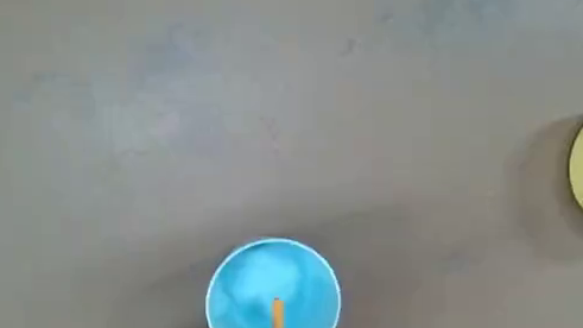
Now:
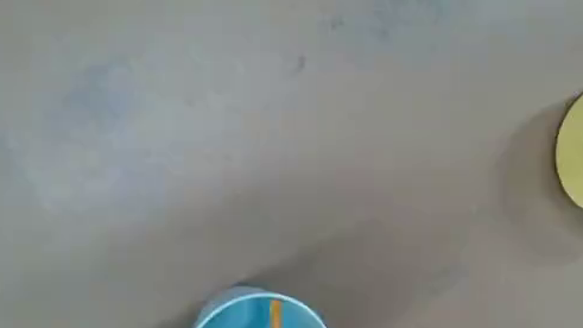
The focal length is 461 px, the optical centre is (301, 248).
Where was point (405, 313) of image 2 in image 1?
[415, 287]
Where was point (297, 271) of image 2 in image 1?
[322, 233]
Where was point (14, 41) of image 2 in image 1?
out of view
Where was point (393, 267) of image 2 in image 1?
[409, 244]
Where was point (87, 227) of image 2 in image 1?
[144, 166]
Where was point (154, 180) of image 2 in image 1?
[209, 133]
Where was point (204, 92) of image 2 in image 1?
[263, 61]
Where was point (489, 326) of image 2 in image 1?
[490, 312]
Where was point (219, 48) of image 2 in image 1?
[281, 25]
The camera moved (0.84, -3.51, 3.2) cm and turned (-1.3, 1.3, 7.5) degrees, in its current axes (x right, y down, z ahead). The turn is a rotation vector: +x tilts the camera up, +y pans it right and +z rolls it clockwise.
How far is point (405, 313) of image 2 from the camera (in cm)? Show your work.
Same point in image 1: (415, 287)
Lens distortion: small
Without the rotation = (415, 287) rotated by (1.3, -1.3, -7.5) degrees = (407, 262)
Disparity in y = 262 - 313 = -51 px
Pixels from centre = 262 - 248 = 14 px
Depth = (focal length · move down - pixels from centre · move ahead) / disparity = (461 · (-3.51) - 14 · 3.2) / (-51) = (-1618.11 - 44.8) / (-51) = -1662.91 / (-51) = 32.6 cm
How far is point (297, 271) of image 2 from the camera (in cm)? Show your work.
Same point in image 1: (322, 233)
Lens distortion: small
Without the rotation = (322, 233) rotated by (1.3, -1.3, -7.5) degrees = (309, 221)
Disparity in y = 221 - 271 = -50 px
Pixels from centre = 221 - 248 = -27 px
Depth = (focal length · move down - pixels from centre · move ahead) / disparity = (461 · (-3.51) - (-27) · 3.2) / (-50) = (-1618.11 - (-86.4)) / (-50) = -1531.71 / (-50) = 30.6 cm
